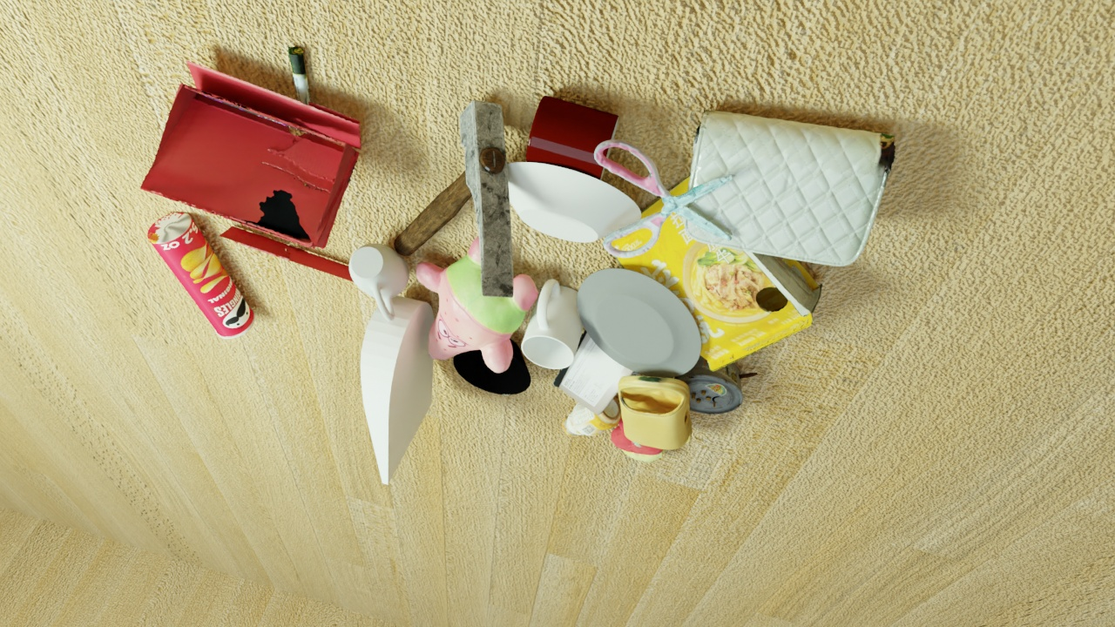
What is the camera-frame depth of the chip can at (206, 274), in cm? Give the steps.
Edge pixels: (162, 217), (246, 330)
True span across the line of sight ≈ 22.1 cm
Span in pixels = √((246 − 162)² + (330 − 217)²) = 141 px
Focal length ≈ 800 px
Distance = focal length × true span / span in pixels = 800 × 22.1 / 141 = 125.4 cm
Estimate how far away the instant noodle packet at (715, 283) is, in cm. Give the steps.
Edge pixels: (667, 219), (775, 343)
True span across the line of sight ≈ 19.9 cm
Span in pixels = √((775 − 667)² + (343 − 219)²) = 164 px
Distance = focal length × true span / span in pixels = 800 × 19.9 / 164 = 97.1 cm
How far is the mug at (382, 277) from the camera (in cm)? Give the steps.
Edge pixels: (348, 262), (394, 312)
True span across the line of sight ≈ 9.2 cm
Span in pixels = √((394 − 348)² + (312 − 262)²) = 68 px
Distance = focal length × true span / span in pixels = 800 × 9.2 / 68 = 108.2 cm
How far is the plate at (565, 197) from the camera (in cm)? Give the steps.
Edge pixels: (508, 184), (640, 217)
True span across the line of sight ≈ 15.6 cm
Span in pixels = √((640 − 508)² + (217 − 184)²) = 136 px
Distance = focal length × true span / span in pixels = 800 × 15.6 / 136 = 91.8 cm
